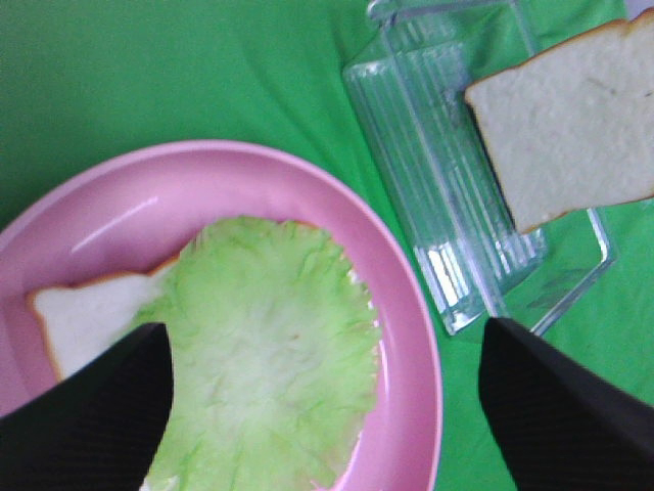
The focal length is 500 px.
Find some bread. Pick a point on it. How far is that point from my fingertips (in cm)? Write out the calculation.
Where the fingertips would meet: pixel (324, 355), depth ≈ 12.1 cm
Bread: pixel (566, 117), depth ≈ 31.2 cm
Ahead = object depth − fingertip depth = 31.2 − 12.1 = 19.1 cm
Right of the fingertips ≈ 14.8 cm
Down from the fingertips ≈ -9.7 cm
Total distance = √(ahead² + right² + down²) = √(19.1² + 14.8² + (-9.7)²) = 26.0 cm
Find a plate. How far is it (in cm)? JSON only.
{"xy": [124, 215], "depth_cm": 19.5}
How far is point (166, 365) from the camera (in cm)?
11.5
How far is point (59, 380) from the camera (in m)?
0.165
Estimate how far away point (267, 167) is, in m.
0.219
